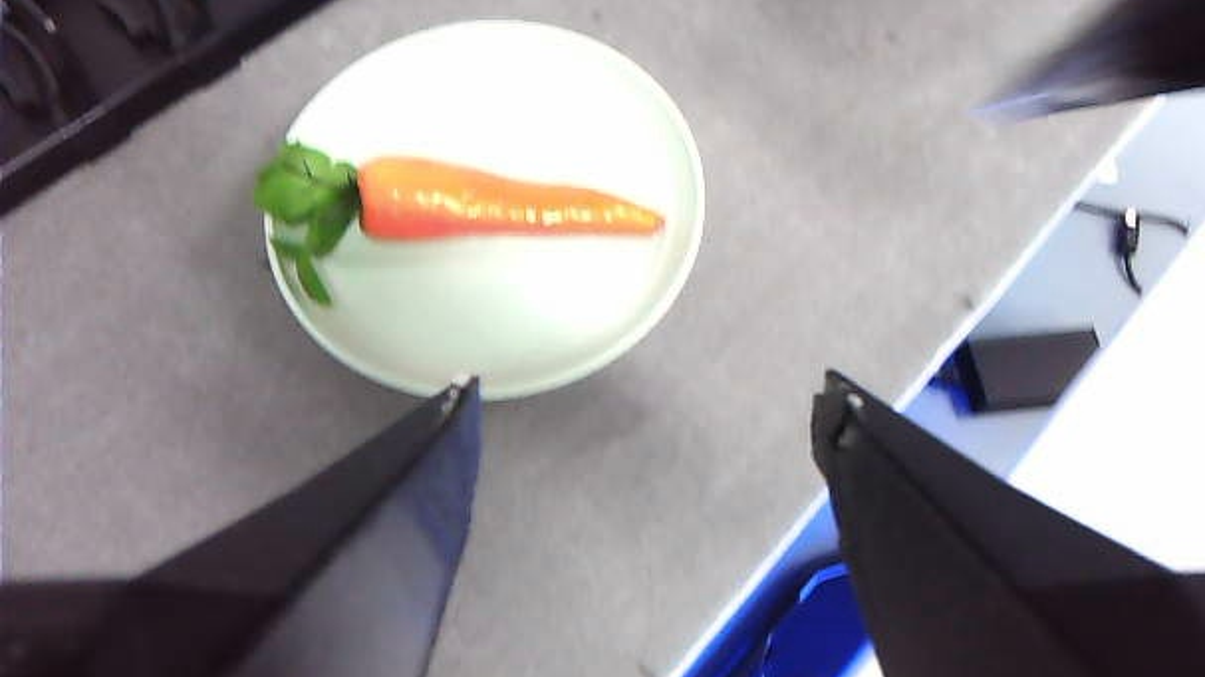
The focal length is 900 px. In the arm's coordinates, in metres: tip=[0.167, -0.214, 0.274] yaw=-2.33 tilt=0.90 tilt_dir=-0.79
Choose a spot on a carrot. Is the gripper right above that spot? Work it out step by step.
Carrot: at (403, 199)
Where the gripper would land: (628, 650)
Gap right in the image ~ -0.103 m
Gap up in the image ~ 0.177 m
Image right, in the arm's axes = (cos(yaw), sin(yaw)) = (cos(-2.33), sin(-2.33)) = (-0.688, -0.725)
Image up, in the arm's axes = (-sin(yaw), cos(yaw)) = (0.725, -0.688)
Move = gap right * image right + gap up * image up = -0.103 * (-0.688, -0.725) + 0.177 * (0.725, -0.688) = (0.199, -0.047) m
Target = tip + move = (0.167, -0.214) + (0.199, -0.047) = (0.366, -0.261) m
Distance to move = sqrt(0.199**2 + (-0.047)**2) = 0.204 m
Lined up (within 0.02 m)? 0.204 >= 0.02, so no
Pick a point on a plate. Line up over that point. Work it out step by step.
Plate: at (519, 100)
Where the gripper would land: (628, 650)
Gap right in the image ~ -0.059 m
Gap up in the image ~ 0.253 m
Image right, in the arm's axes = (cos(yaw), sin(yaw)) = (cos(-2.33), sin(-2.33)) = (-0.688, -0.725)
Image up, in the arm's axes = (-sin(yaw), cos(yaw)) = (0.725, -0.688)
Move = gap right * image right + gap up * image up = -0.059 * (-0.688, -0.725) + 0.253 * (0.725, -0.688) = (0.224, -0.131) m
Target = tip + move = (0.167, -0.214) + (0.224, -0.131) = (0.391, -0.345) m
Distance to move = sqrt(0.224**2 + (-0.131)**2) = 0.259 m
Already lined up (within 0.02 m)? 0.259 >= 0.02, so no
